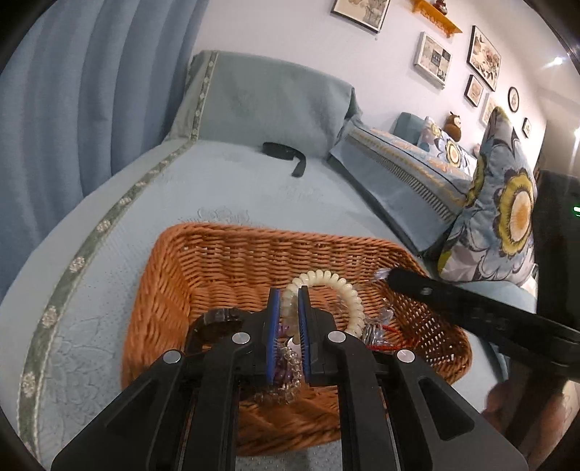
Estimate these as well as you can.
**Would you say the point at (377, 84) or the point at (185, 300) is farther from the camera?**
The point at (377, 84) lies farther out.

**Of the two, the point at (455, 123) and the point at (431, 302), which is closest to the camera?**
The closer one is the point at (431, 302).

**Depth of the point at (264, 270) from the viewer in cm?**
The point at (264, 270) sits about 23.6 centimeters away.

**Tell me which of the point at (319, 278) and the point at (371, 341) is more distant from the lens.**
That's the point at (371, 341).

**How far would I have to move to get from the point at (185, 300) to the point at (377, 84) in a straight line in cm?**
Around 140.5 centimeters.

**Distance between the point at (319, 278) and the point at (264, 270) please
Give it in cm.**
About 10.6 centimeters, straight-line.

